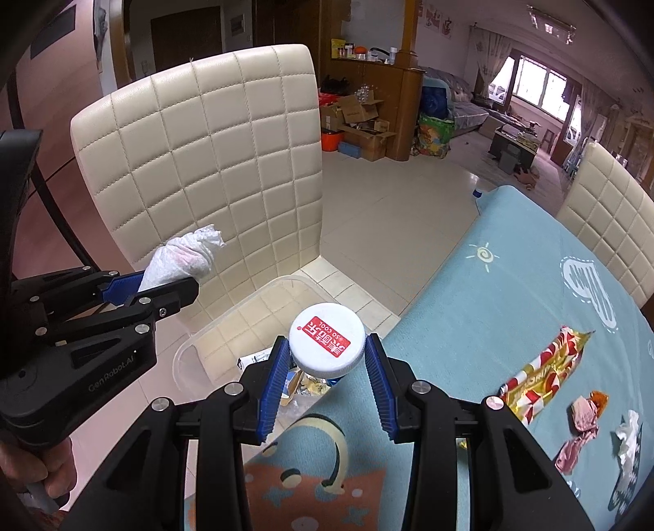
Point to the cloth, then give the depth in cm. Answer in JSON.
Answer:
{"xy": [470, 306], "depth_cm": 20.9}

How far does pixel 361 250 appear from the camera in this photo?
1329 mm

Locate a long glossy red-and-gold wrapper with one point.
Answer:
[540,368]

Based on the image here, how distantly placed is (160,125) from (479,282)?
43.0cm

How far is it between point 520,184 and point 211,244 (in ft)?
10.33

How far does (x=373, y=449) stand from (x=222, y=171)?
0.39 metres

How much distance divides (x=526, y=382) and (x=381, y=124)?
215.3cm

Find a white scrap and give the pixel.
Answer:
(628, 445)

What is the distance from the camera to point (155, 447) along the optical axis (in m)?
0.04

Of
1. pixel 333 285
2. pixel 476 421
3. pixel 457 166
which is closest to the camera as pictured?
pixel 476 421

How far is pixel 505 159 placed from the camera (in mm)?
2132

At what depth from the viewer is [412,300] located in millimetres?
1139

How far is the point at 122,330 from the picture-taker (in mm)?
80

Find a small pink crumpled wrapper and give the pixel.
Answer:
(587, 417)

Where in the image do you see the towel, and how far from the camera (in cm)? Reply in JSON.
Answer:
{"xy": [184, 257], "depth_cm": 13.9}

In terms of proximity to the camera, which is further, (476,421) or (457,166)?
(457,166)

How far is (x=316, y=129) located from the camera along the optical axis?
384 millimetres

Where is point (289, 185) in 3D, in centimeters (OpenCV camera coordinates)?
(-6.8, -16.8, 43.3)

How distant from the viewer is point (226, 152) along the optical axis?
324 millimetres

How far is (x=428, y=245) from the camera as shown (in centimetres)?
137.1

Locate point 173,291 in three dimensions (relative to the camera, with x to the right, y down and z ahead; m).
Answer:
(-0.090, 0.008, 0.128)

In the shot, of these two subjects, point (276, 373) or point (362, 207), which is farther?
point (362, 207)
